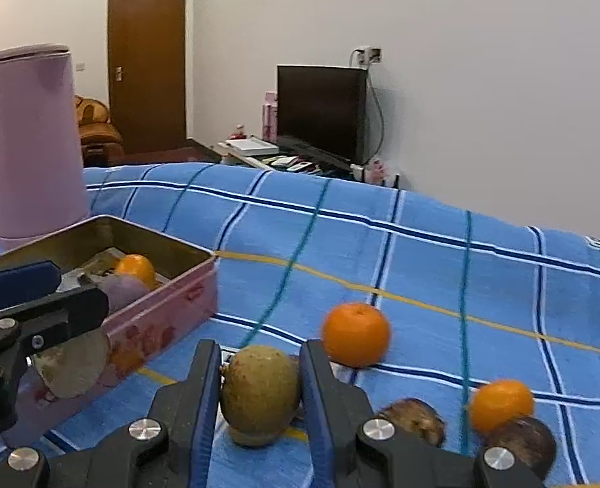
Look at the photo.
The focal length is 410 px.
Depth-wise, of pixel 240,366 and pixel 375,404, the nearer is pixel 240,366.
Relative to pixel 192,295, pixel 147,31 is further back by 342.2 centimeters.
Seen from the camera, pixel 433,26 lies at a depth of 140.6 centimeters.
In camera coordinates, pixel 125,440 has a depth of 7.0 centimeters.
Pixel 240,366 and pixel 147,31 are 456.1 centimeters apart.
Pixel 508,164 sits 127.8 centimeters from the camera.
